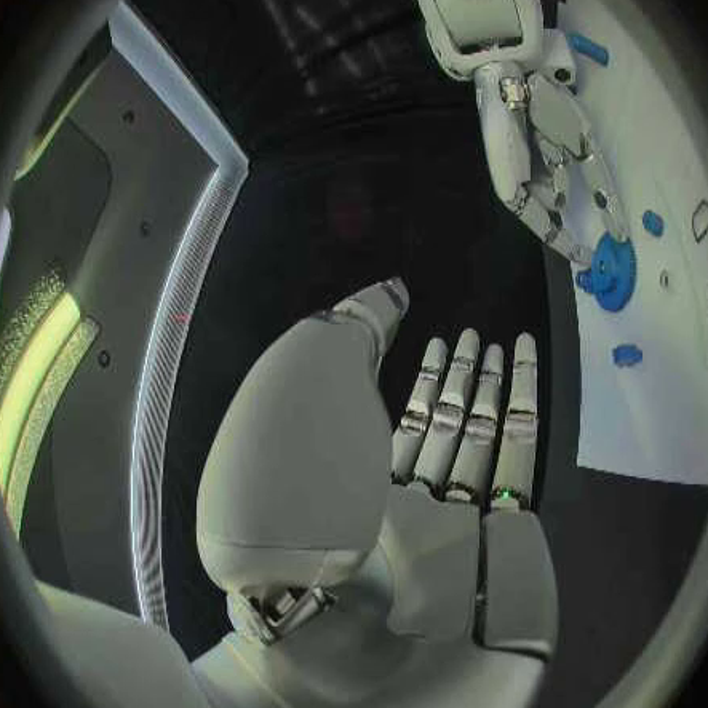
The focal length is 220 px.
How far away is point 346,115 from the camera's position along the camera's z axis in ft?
3.641

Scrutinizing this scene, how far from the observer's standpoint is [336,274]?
832 millimetres

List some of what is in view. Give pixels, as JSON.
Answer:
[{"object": "gear", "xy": [609, 270]}]

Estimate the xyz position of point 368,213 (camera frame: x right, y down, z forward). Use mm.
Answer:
(57, -476, 839)

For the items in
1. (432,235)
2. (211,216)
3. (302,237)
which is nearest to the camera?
(432,235)

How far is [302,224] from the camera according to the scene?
3.246 feet

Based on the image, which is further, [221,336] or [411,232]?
[221,336]

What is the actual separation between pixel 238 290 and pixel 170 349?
0.710 m

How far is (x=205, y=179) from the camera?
1.251m

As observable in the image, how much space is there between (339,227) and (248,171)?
1.320 meters

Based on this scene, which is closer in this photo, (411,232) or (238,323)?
(411,232)

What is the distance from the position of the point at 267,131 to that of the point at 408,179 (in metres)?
1.281

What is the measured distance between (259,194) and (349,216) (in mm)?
855

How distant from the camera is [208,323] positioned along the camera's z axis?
3.689ft

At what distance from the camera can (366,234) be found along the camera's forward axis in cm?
81.7

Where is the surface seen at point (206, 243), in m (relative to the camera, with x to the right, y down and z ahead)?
(-1.108, -0.661, 1.332)

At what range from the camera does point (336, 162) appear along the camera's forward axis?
1.016 metres

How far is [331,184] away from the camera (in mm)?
979
